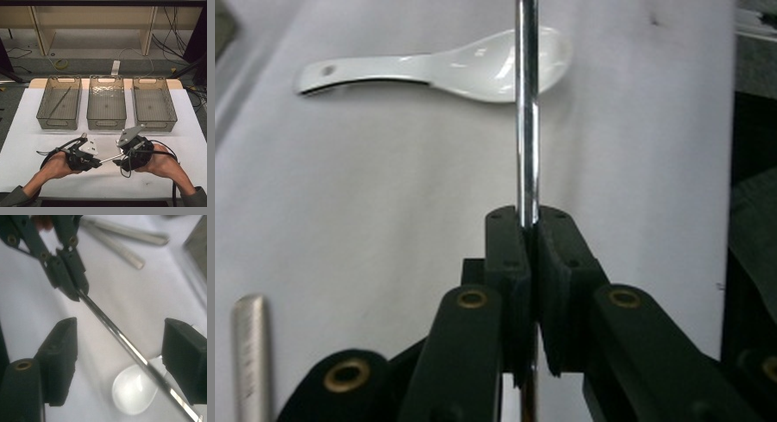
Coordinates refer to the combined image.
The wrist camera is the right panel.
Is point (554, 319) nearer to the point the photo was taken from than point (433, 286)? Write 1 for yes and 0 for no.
1

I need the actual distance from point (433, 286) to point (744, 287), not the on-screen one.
176 mm

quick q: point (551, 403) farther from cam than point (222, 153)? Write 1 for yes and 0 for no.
0

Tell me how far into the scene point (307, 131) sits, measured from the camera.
184 mm

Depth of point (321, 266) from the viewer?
161 mm

